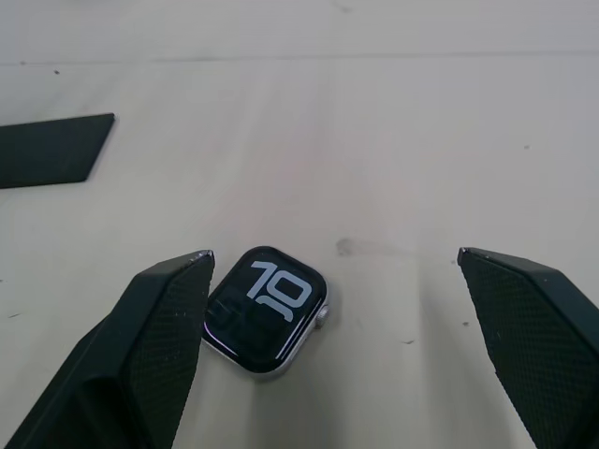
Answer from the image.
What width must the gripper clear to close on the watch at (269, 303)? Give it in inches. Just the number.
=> 1.3
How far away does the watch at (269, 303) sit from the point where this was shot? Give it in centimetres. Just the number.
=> 12.0
